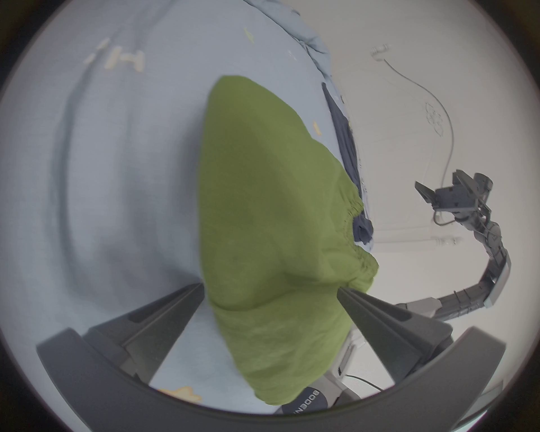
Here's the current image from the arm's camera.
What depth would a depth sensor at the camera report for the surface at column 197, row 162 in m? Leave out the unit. 0.089
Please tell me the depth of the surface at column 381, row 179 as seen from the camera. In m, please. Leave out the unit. 0.710
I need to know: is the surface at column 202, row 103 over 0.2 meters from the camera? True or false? False.
